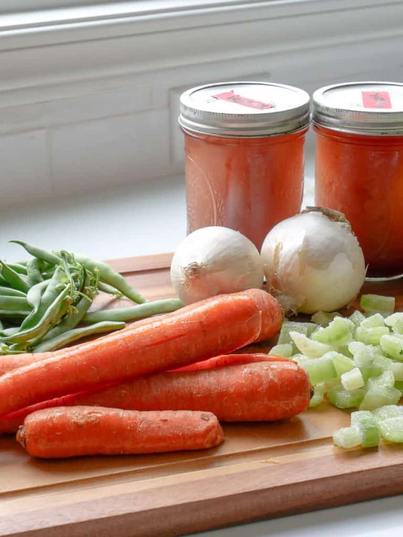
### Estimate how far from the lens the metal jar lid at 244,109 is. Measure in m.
0.722 meters

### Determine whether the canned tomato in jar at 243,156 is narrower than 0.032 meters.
no

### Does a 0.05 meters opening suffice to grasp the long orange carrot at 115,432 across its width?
yes

